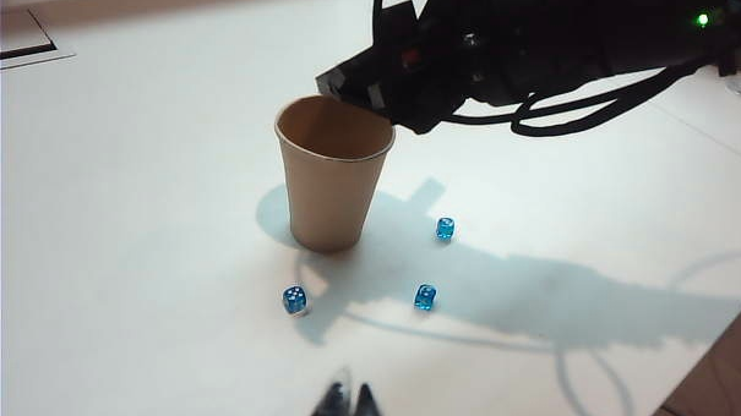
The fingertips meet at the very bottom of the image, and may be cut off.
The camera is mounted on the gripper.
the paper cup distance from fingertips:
31.1cm
